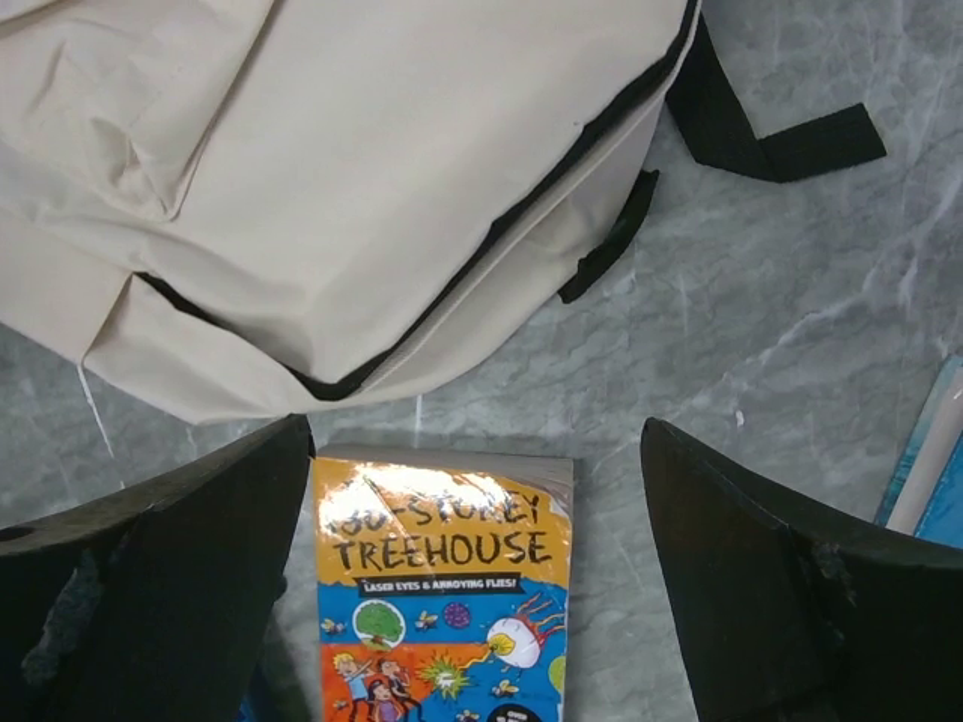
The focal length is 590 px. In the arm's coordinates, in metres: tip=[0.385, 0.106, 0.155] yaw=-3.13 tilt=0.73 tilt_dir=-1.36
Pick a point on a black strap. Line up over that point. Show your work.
Black strap: at (768, 143)
Where the gripper would land: (538, 350)
Gap right in the picture: about 0.099 m
Gap up in the picture: about 0.094 m
Picture right, in the arm's axes = (cos(yaw), sin(yaw)) = (cos(-3.13), sin(-3.13)) = (-1.000, -0.012)
Picture up, in the arm's axes = (-sin(yaw), cos(yaw)) = (0.012, -1.000)
Move = gap right * picture right + gap up * picture up = 0.099 * (-1.000, -0.012) + 0.094 * (0.012, -1.000) = (-0.098, -0.095) m
New position = tip + move = (0.385, 0.106) + (-0.098, -0.095) = (0.287, 0.011) m
Distance to move = sqrt((-0.098)^2 + (-0.095)^2) = 0.136 m
Lined up already (within 0.02 m)? 0.136 >= 0.02, so no
